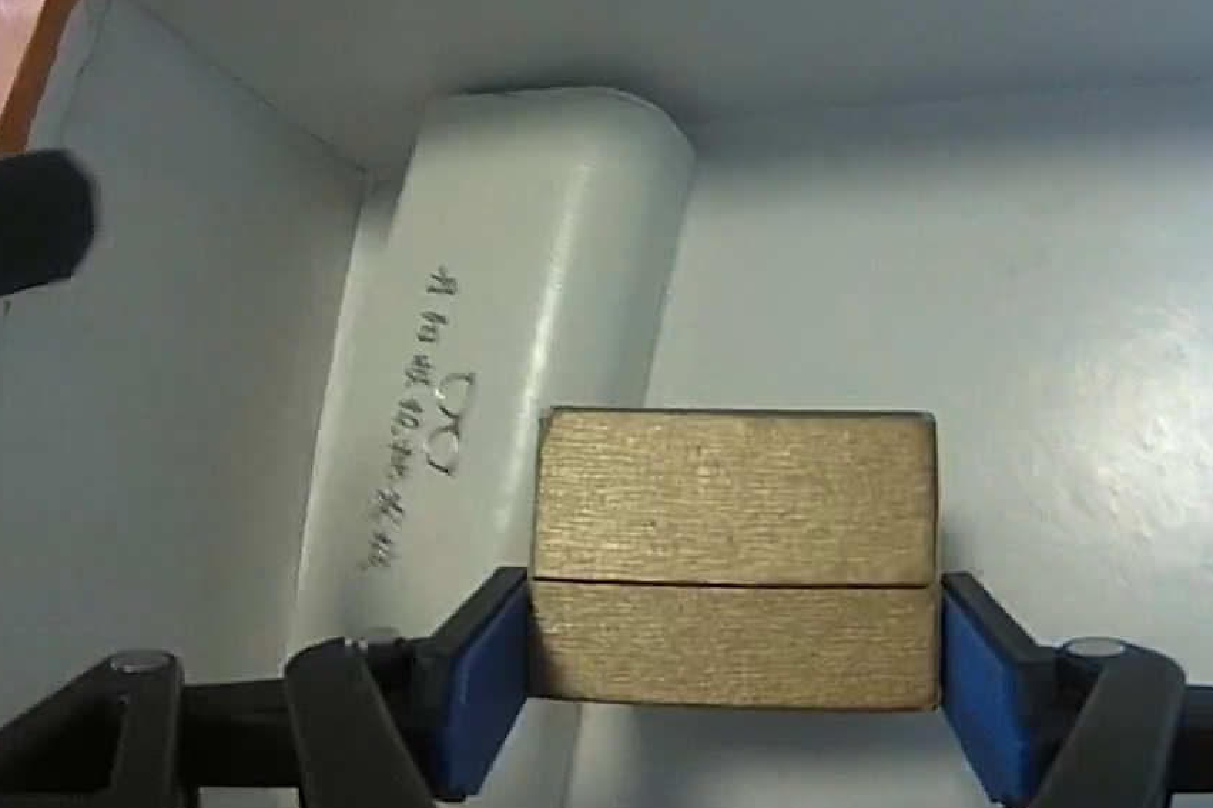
How wide is the small gold box where the fingers would close on it? Report lengths in m. Roughly is fine. Digits only.
Answer:
0.05
Quick one: depth of the small gold box? Report lengths in m. Roughly is fine. Digits only.
Answer:
0.13
